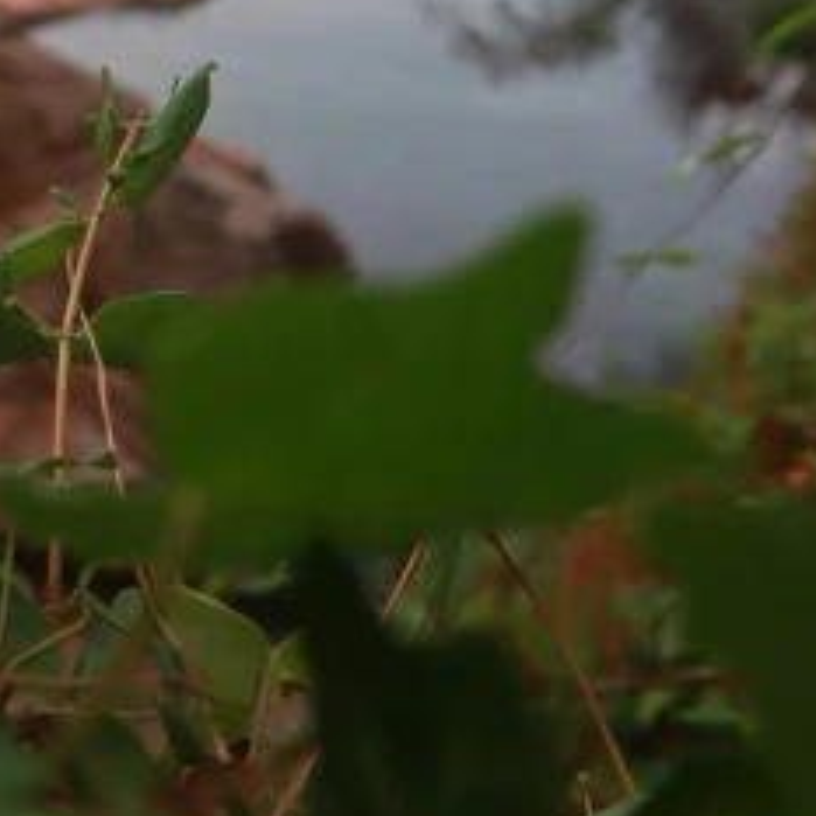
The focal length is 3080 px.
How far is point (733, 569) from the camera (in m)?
0.660
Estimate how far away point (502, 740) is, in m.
0.674
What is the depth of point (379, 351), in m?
0.660
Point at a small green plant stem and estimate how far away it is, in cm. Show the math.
Location: (68, 341)
Edges: (47, 607), (134, 124)
Span in pixels = √((134 − 47)² + (607 − 124)²) = 491 px
Real span ≈ 12.0 cm
Distance = focal length × real span / span in pixels = 3080 × 12.0 / 491 = 75.3 cm
